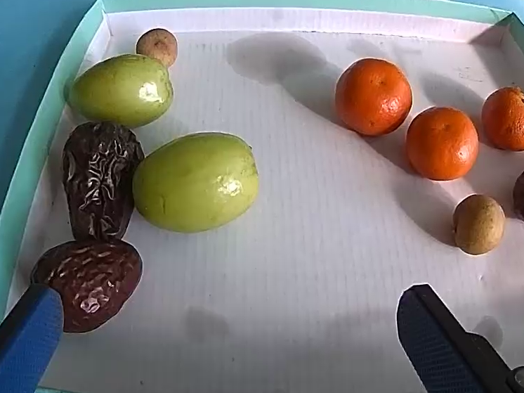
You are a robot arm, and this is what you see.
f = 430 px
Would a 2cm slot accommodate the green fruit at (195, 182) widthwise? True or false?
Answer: false
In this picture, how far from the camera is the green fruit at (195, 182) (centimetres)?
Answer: ~16.0cm
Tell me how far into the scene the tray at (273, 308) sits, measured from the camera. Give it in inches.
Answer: ~6.5in
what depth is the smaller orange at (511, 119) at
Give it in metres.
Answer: ~0.190m
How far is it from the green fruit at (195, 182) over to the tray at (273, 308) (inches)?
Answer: ~2.3in
